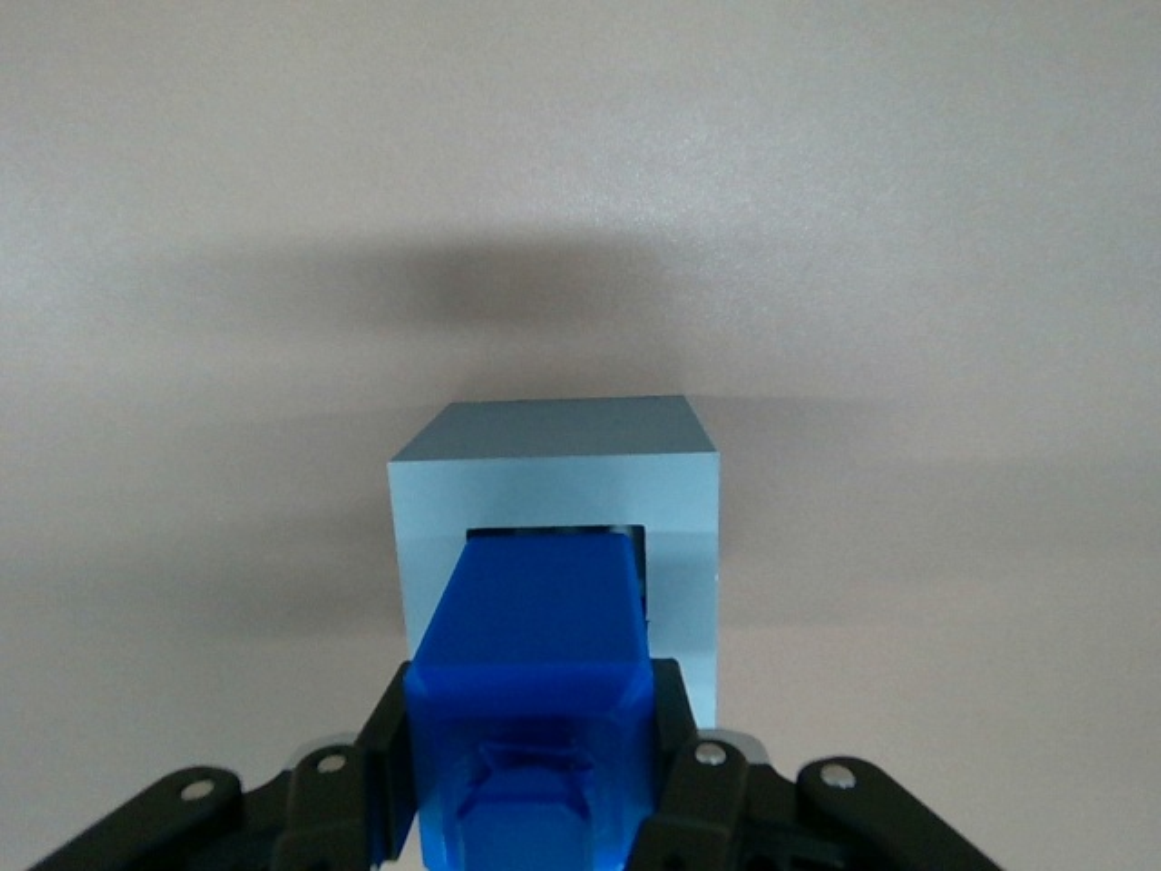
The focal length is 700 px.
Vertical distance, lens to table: 26.5 centimeters.
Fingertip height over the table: 12.7 centimeters.
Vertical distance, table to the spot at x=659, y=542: 8.1 centimeters.
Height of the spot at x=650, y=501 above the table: 8.0 centimeters.
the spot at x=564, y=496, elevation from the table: 8.0 centimeters.
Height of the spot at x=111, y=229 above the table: 0.0 centimeters.
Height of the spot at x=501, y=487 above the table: 8.1 centimeters.
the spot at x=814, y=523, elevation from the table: 0.0 centimeters.
